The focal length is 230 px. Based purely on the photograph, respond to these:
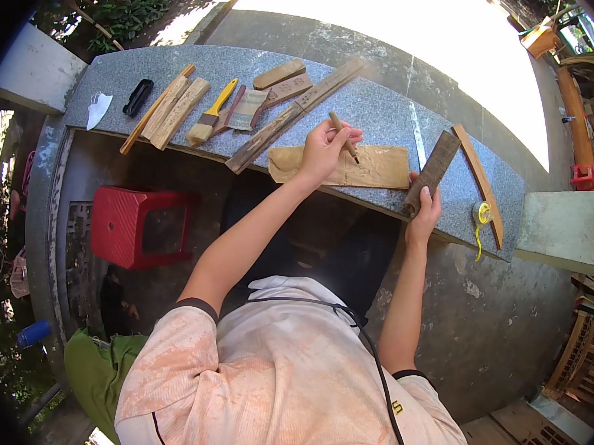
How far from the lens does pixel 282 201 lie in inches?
15.42

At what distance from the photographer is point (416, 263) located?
16.83 inches

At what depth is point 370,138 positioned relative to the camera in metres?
0.485

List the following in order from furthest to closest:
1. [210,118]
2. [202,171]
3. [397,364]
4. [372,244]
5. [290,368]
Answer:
[202,171]
[372,244]
[210,118]
[397,364]
[290,368]

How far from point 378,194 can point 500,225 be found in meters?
0.448

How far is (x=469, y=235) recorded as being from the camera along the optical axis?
50.4 cm

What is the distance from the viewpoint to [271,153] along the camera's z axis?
0.465 metres

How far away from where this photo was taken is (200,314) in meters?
0.273

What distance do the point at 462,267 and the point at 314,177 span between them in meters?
1.432

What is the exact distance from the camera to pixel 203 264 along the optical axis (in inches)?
13.87

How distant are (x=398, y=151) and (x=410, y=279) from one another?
0.290 metres

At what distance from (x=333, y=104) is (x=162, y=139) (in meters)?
0.417

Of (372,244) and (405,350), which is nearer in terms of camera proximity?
(405,350)

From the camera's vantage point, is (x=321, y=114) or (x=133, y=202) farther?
(x=133, y=202)

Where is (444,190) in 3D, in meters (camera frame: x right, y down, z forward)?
(0.378, -0.085, 0.497)

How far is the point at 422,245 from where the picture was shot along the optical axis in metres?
0.424

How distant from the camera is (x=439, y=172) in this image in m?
0.379

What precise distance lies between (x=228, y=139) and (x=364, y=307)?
0.541m

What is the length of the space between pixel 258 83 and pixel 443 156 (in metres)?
0.432

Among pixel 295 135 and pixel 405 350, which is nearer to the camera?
pixel 405 350

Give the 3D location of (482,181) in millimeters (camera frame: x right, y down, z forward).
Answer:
(530, -126, 491)

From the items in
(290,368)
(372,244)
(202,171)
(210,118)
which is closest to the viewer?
(290,368)

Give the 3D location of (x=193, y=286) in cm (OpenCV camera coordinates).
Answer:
(-17.3, 10.4, 34.0)
